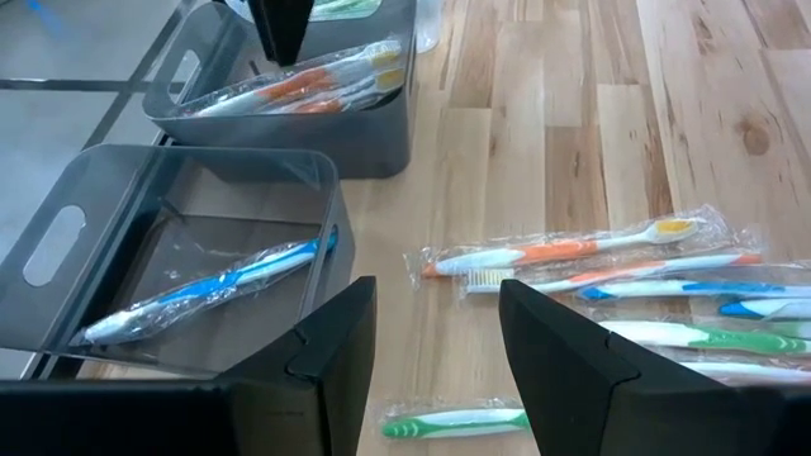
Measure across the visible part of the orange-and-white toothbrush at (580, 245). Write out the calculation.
True span: about 19.1 cm
Edge pixels: (422, 272), (698, 226)
Span in pixels = sqrt((698 - 422)^2 + (272 - 226)^2) = 280 px
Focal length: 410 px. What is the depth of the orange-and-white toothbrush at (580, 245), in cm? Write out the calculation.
Depth = focal length * true span / span in pixels = 410 * 19.1 / 280 = 28.0 cm
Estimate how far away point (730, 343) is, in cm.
23.7
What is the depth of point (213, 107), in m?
0.310
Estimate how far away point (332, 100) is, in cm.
34.7
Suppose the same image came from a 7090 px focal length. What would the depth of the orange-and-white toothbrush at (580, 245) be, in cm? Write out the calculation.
Depth = focal length * true span / span in pixels = 7090 * 19.1 / 280 = 483.6 cm
